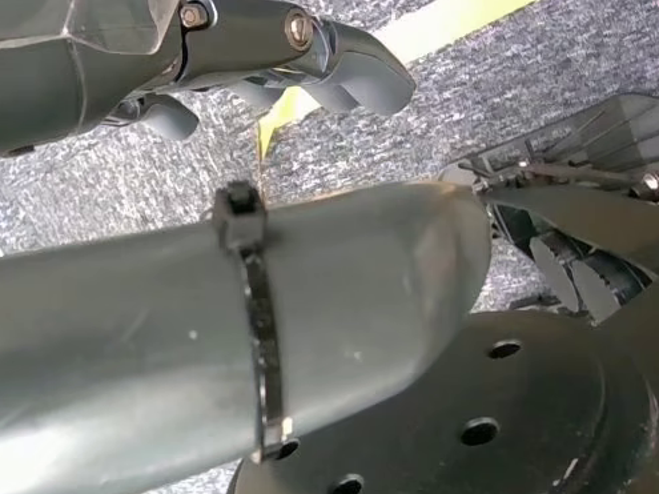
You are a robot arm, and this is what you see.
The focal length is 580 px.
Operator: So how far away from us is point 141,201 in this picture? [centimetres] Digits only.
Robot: 81.4
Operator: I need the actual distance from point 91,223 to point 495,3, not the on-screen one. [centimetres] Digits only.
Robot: 65.5
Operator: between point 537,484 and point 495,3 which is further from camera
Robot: point 495,3
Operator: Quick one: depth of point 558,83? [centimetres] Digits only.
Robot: 54.3
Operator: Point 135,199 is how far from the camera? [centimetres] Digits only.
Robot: 81.7
